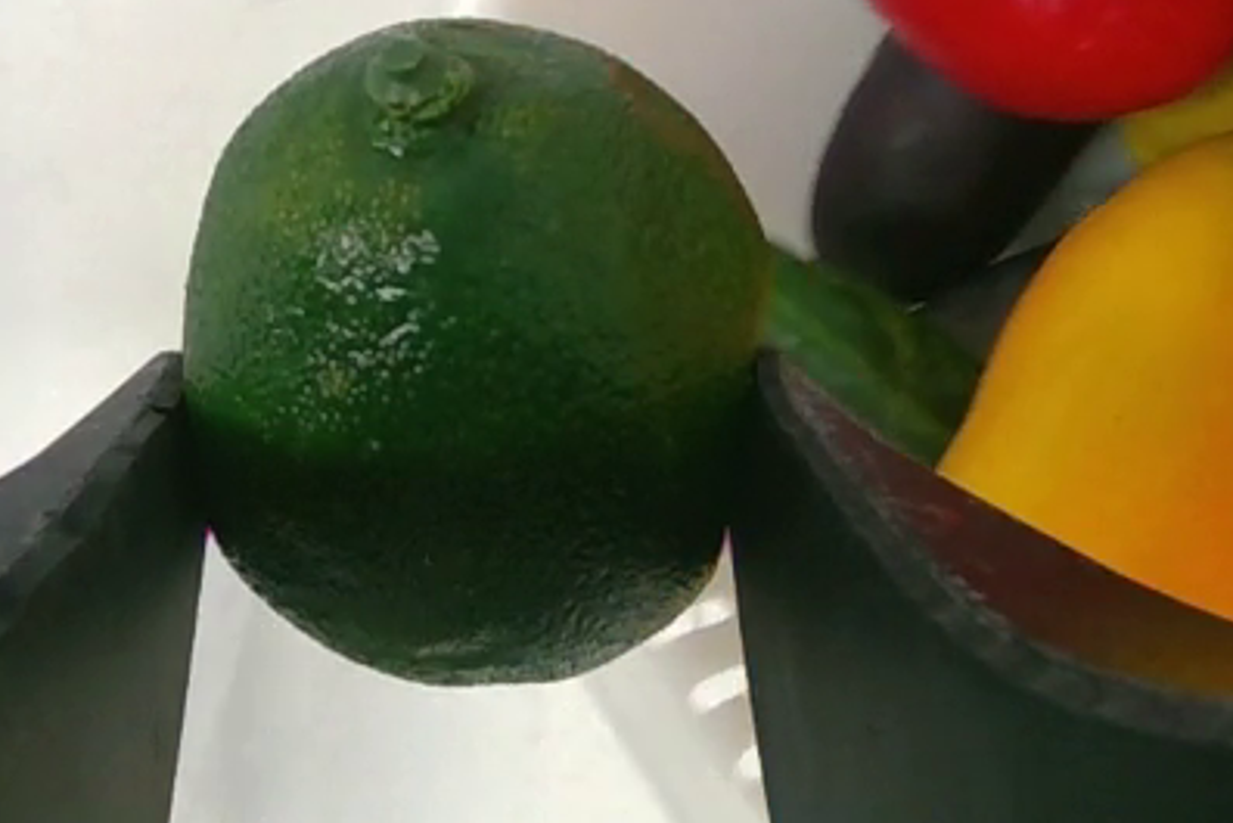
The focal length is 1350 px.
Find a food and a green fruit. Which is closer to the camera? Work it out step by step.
Food: pixel (1187, 377), depth ~ 19.7 cm
Green fruit: pixel (458, 237), depth ~ 11.3 cm
Comparison: 11.3 < 19.7
Closer: green fruit
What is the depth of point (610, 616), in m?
0.125
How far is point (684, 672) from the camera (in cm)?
20.7
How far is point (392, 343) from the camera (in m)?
0.113
